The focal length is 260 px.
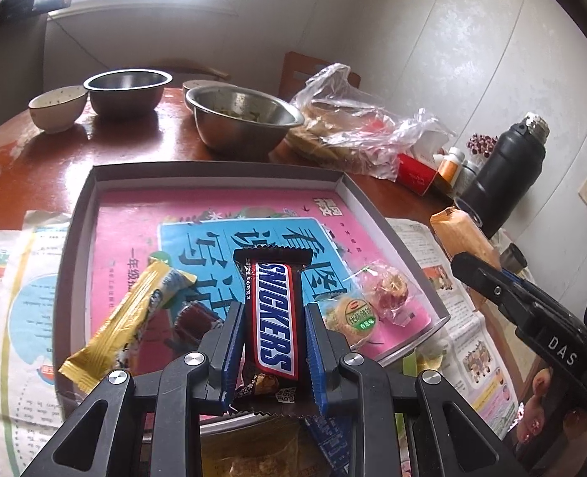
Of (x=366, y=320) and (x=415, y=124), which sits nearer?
(x=366, y=320)

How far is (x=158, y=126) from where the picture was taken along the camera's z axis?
1.145 ft

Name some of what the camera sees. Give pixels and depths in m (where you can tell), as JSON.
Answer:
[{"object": "shallow grey box", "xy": [215, 168], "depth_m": 0.253}, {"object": "clear-wrapped red sweet", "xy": [388, 291]}, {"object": "small ceramic bowl", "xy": [57, 107]}, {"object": "gold wafer stick", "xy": [128, 320], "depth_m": 0.110}, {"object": "round wooden table", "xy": [32, 153]}, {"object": "round green-labelled biscuit", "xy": [351, 316], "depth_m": 0.180}]

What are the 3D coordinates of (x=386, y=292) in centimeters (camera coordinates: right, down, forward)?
(8.1, 4.6, 20.9)

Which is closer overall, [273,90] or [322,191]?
[322,191]

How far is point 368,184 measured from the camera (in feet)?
1.41

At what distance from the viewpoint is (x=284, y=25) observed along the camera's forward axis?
3.146 feet

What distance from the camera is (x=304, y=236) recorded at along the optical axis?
10.27 inches

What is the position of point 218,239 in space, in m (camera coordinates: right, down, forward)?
(-0.065, 0.001, 0.218)

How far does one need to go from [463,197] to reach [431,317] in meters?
0.29

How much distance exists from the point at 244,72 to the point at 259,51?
13.3 centimetres

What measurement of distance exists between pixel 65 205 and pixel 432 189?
666mm

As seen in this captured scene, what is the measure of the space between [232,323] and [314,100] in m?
0.38

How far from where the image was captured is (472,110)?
2.222 feet

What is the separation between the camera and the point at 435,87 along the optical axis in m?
0.78

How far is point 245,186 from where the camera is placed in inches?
11.02

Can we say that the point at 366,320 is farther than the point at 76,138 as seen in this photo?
No

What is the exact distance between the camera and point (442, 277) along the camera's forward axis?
12.52 inches
